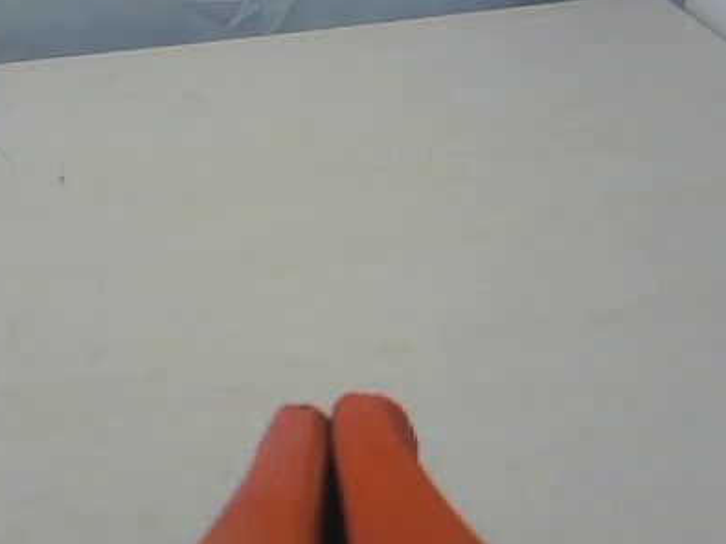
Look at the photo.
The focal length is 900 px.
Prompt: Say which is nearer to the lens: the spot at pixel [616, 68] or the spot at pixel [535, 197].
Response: The nearer one is the spot at pixel [535, 197].

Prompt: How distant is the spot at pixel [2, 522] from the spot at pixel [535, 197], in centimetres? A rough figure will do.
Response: Estimated: 29cm.

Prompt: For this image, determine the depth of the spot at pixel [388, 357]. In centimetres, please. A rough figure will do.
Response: It's roughly 38cm from the lens.

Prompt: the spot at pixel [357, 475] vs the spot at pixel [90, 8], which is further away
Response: The spot at pixel [90, 8] lies farther out.

